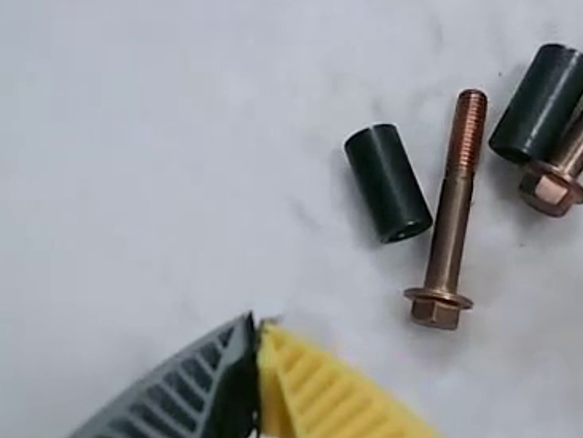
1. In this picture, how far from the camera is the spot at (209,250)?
Depth: 249 millimetres.
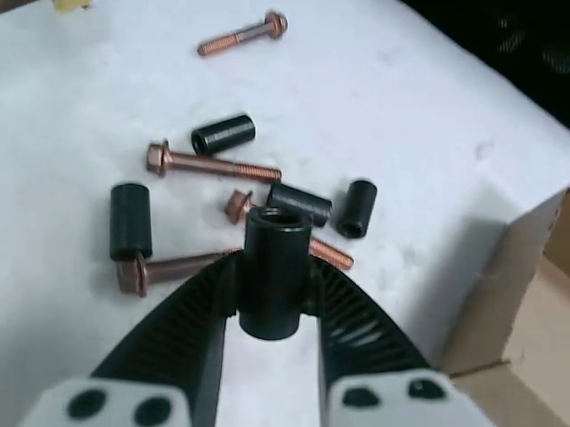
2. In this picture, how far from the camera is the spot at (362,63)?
Depth: 320 millimetres.
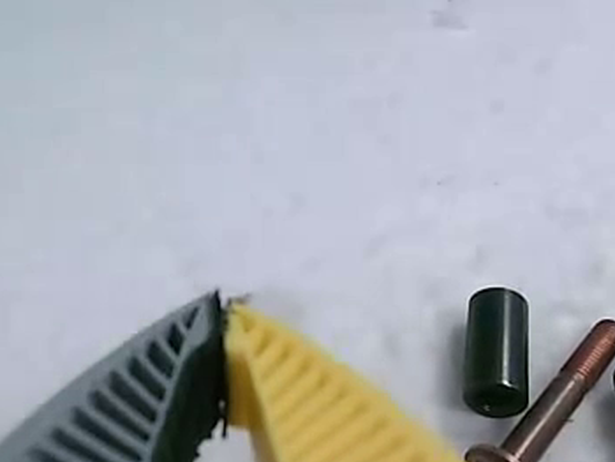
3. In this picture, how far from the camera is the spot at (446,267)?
Depth: 265 millimetres.
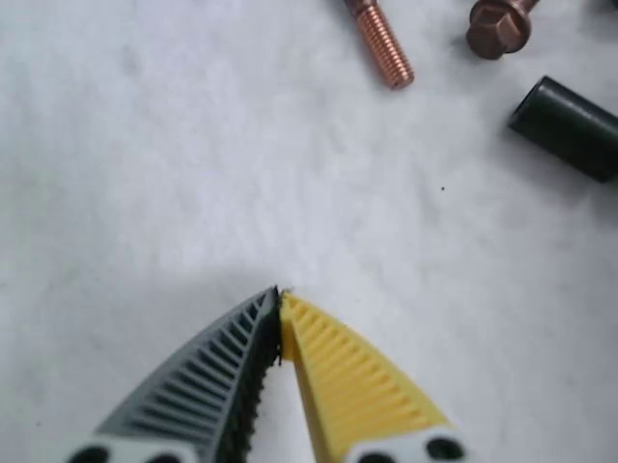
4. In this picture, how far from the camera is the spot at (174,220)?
Depth: 151 millimetres.
